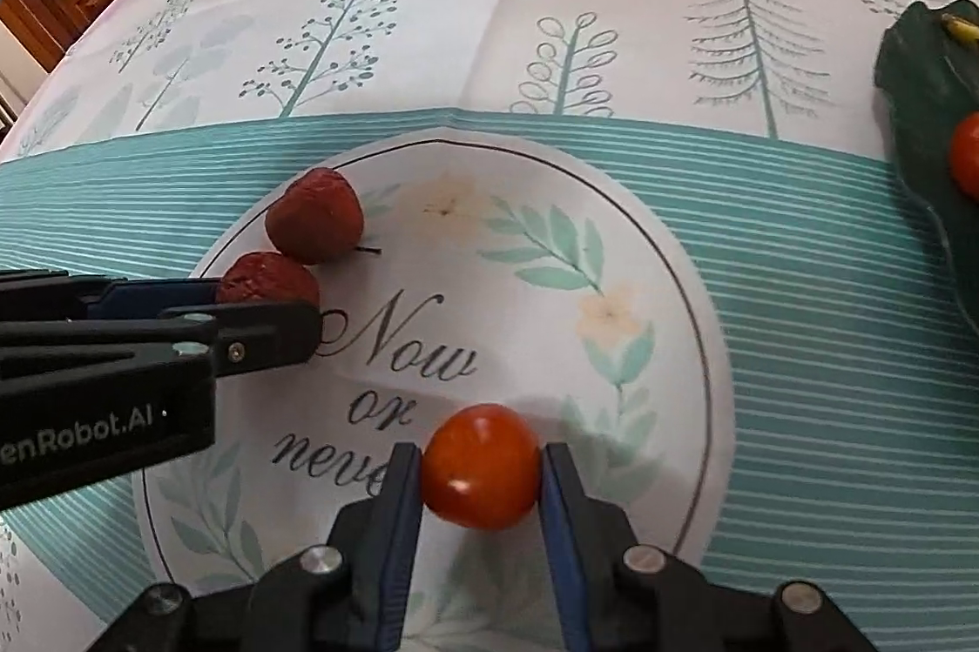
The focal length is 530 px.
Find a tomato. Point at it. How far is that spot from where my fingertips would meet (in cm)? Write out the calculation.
Where the fingertips would meet: at (483, 466), depth ≈ 12.9 cm
Tomato: at (479, 473), depth ≈ 11.0 cm
Forward = object depth − fingertip depth = 11.0 − 12.9 = -1.9 cm
Right of the fingertips ≈ -0.1 cm
Down from the fingertips ≈ -0.4 cm
Total distance = √(forward² + right² + down²) = √((-1.9)² + (-0.1)² + (-0.4)²) = 1.9 cm
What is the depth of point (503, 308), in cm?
15.6
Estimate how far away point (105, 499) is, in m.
0.161
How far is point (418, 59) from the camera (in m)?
0.217
